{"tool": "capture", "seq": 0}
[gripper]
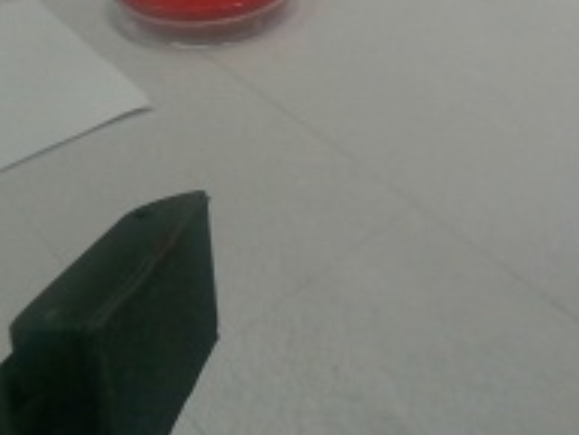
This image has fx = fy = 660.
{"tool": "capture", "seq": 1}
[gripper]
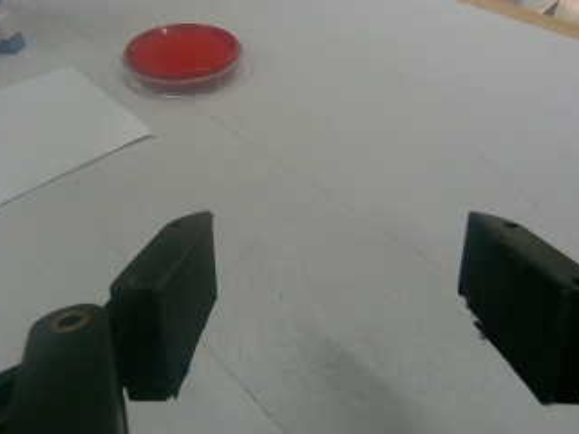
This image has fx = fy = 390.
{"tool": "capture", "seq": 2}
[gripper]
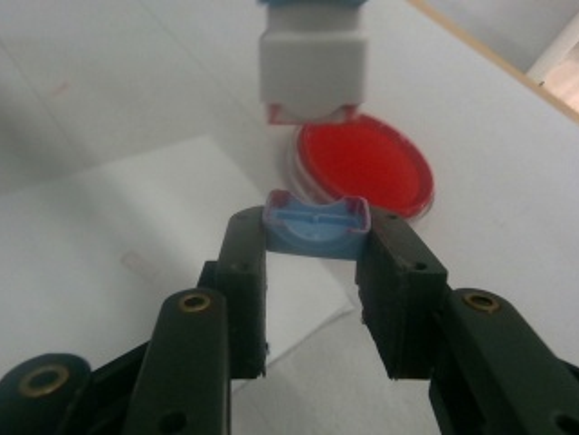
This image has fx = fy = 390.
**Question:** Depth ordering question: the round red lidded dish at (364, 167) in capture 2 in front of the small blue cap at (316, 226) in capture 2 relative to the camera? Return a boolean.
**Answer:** false

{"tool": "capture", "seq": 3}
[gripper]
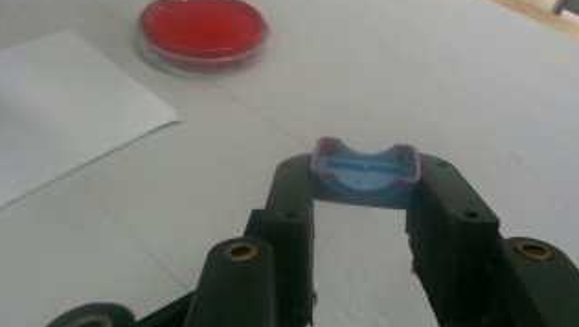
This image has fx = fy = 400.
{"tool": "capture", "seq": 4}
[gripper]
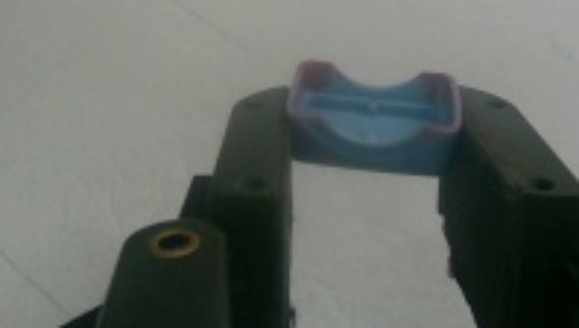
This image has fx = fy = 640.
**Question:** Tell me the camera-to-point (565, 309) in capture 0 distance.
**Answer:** 6.8 in

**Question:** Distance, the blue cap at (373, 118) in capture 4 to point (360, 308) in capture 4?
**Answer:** 3.1 in

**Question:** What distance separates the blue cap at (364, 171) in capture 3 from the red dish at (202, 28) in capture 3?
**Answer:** 7.9 in

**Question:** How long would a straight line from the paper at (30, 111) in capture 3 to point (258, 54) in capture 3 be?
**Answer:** 5.1 in

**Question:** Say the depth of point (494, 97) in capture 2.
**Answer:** 13.3 in

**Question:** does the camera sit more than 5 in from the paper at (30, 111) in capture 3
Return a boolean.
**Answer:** true

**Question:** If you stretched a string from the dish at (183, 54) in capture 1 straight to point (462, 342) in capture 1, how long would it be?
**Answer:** 9.4 in

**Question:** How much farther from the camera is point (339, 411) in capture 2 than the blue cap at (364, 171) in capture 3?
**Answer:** 2.0 in

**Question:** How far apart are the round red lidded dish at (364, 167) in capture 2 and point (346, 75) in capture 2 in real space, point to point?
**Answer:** 4.6 in

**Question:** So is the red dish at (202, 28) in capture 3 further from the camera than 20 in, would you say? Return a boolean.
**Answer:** false

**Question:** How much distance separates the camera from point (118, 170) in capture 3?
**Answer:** 7.4 in

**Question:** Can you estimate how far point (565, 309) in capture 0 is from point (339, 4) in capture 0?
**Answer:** 7.1 in

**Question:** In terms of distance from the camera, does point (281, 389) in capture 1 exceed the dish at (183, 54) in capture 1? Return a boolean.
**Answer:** false

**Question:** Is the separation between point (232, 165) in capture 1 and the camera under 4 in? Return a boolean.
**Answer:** false

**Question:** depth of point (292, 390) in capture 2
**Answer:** 5.3 in

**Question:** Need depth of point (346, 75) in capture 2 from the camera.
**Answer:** 3.4 in

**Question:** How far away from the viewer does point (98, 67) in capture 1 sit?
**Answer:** 10.9 in

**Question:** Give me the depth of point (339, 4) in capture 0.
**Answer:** 11.6 in

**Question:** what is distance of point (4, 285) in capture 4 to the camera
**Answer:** 5.6 in

